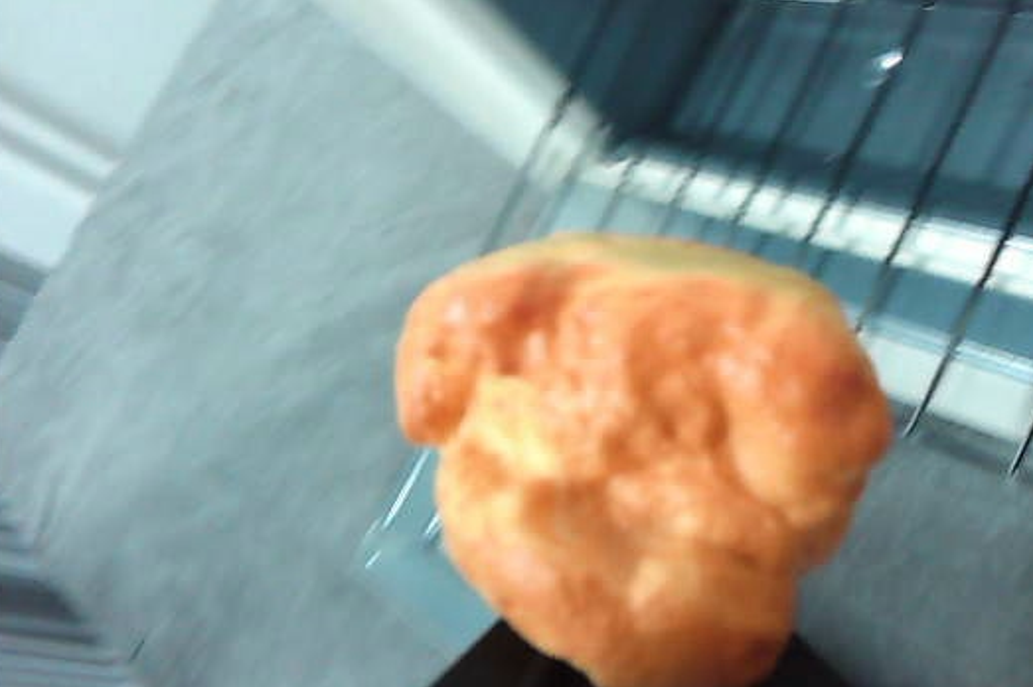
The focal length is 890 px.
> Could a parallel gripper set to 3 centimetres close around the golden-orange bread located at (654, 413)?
no
